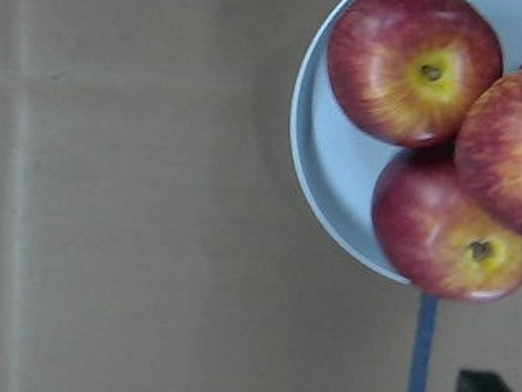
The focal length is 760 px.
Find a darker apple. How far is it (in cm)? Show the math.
Position in the image: (437, 233)
Edge pixels: (384, 169), (506, 294)
Size in pixels = √((506 − 384)² + (294 − 169)²) = 175 px
Real size ≈ 8.0 cm
Distance = focal length × real size ÷ size in pixels = 760 × 8.0 ÷ 175 = 34.7 cm
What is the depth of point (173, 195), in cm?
42.0
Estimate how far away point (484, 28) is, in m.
0.334
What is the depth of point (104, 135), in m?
0.414
